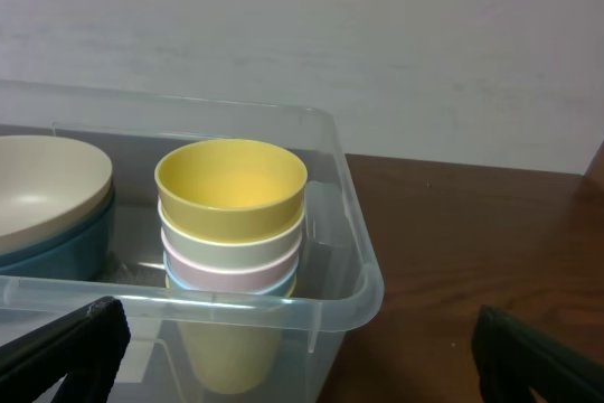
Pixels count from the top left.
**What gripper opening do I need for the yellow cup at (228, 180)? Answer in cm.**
about 6.6 centimeters

